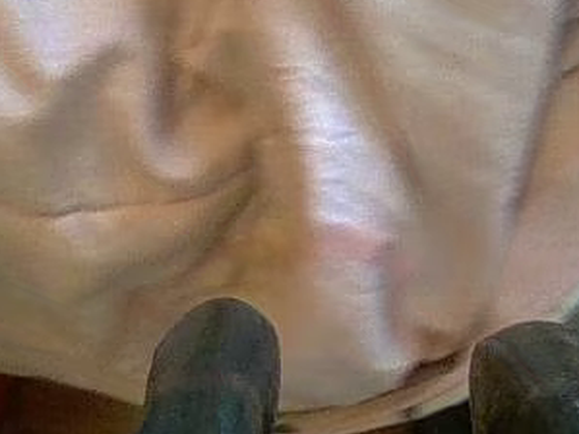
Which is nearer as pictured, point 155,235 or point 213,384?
point 213,384

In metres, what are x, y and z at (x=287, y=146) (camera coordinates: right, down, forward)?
(0.000, -0.016, 0.189)

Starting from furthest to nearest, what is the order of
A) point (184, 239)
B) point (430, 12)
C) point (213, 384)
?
point (184, 239)
point (430, 12)
point (213, 384)

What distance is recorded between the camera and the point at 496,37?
177mm

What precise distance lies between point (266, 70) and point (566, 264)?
0.093 meters

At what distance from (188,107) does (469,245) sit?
0.273 feet

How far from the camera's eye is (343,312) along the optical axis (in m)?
0.211

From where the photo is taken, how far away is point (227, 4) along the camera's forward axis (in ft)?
0.627

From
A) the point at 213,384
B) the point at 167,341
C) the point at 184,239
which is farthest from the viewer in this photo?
the point at 184,239

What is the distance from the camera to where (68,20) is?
0.205m

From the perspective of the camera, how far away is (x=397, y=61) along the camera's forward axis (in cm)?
18.0

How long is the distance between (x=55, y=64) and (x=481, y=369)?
148mm

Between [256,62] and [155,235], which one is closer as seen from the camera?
[256,62]

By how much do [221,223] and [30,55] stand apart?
6.5 cm

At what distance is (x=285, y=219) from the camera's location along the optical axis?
199mm

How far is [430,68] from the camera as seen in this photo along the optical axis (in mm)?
181

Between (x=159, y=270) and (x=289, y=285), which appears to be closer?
(x=289, y=285)

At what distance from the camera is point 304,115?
18.6 cm

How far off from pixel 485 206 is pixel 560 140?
2.6 cm

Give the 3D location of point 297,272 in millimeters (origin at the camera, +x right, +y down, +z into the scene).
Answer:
(2, 15, 201)

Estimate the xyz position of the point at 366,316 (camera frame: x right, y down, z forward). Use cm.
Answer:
(2.1, 2.8, 21.3)

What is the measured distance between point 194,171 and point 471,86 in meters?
0.077

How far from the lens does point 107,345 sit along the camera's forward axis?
27.4 cm
